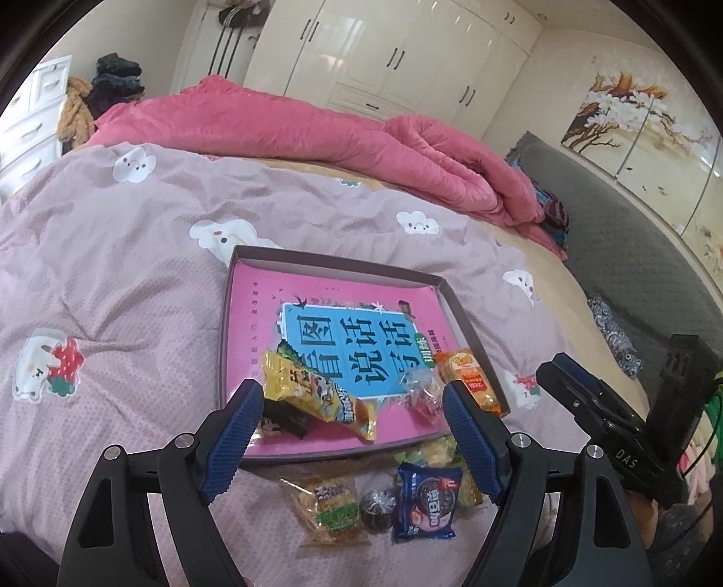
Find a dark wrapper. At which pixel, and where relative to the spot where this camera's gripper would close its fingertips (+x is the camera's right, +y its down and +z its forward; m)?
(284, 417), offset (-0.055, 0.049, 0.069)

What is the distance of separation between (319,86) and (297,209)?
2.287 meters

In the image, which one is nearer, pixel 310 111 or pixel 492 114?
pixel 310 111

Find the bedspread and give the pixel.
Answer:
[113,280]

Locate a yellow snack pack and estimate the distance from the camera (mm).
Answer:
(316, 395), 194 mm

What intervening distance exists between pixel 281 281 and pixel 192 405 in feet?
0.569

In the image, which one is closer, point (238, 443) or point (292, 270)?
point (238, 443)

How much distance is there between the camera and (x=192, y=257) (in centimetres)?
26.3

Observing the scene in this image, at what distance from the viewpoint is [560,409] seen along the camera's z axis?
351 mm

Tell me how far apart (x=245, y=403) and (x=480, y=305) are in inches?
15.78

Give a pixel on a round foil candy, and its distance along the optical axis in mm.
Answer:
(377, 515), 164 mm

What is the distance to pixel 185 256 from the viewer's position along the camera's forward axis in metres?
0.261

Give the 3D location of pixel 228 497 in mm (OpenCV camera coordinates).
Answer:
(-89, 131, 147)

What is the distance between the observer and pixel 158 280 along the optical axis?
0.231 metres

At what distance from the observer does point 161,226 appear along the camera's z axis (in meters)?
0.284

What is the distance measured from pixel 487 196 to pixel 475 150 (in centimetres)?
18.6

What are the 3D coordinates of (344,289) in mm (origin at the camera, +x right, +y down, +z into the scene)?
(-14, -25, 350)

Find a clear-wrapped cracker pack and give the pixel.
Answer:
[332,505]

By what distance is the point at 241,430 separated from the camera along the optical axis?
3.46 inches

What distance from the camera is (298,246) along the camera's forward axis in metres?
0.371

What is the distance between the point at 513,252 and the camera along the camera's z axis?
0.631 meters

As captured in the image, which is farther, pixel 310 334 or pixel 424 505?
pixel 310 334

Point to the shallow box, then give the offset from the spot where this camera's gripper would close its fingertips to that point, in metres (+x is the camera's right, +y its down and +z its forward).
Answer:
(445,294), offset (0.134, -0.058, 0.271)
